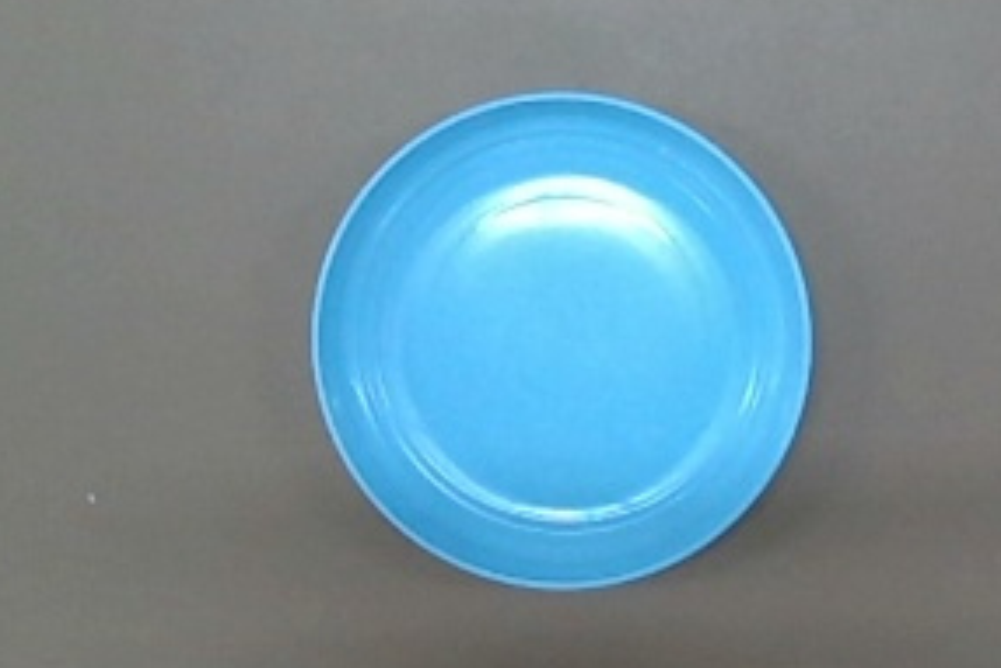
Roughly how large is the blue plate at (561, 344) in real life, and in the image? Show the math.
Actual size: about 19.7 cm
Edge pixels: (313, 340), (813, 340)
Size in pixels = 813 - 313 = 500 px
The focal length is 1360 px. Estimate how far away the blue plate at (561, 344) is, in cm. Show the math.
Depth = focal length * actual size / size in pixels = 1360 * 19.7 / 500 = 53.6 cm
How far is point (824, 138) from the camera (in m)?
0.551
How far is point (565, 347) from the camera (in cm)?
55.4
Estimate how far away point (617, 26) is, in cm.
54.9
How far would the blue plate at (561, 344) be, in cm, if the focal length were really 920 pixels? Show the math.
Depth = focal length * actual size / size in pixels = 920 * 19.7 / 500 = 36.2 cm
